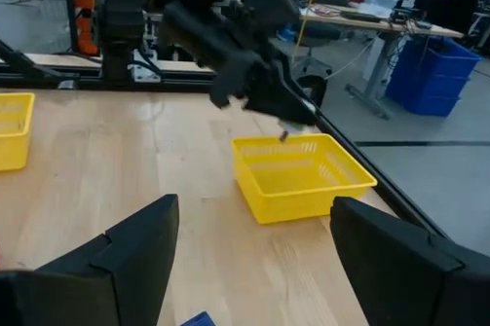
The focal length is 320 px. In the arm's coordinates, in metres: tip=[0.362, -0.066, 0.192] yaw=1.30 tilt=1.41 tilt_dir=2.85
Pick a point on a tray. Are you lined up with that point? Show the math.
Tray: pixel (300, 174)
Spot straight below the gripper: below the picture
Error right in the picture ≈ 0.122 m
Error up in the picture ≈ 0.291 m
Picture right, in the arm's axes = (cos(yaw), sin(yaw)) = (cos(1.30), sin(1.30)) = (0.267, 0.964)
Picture up, in the arm's axes = (-sin(yaw), cos(yaw)) = (-0.964, 0.267)
Move = error right * picture right + error up * picture up = 0.122 * (0.267, 0.964) + 0.291 * (-0.964, 0.267) = (-0.248, 0.195) m
New position = tip + move = (0.362, -0.066) + (-0.248, 0.195) = (0.114, 0.129) m
Distance to move = sqrt((-0.248)^2 + 0.195^2) = 0.315 m
Lined up (within 0.02 m)? 0.315 >= 0.02, so no
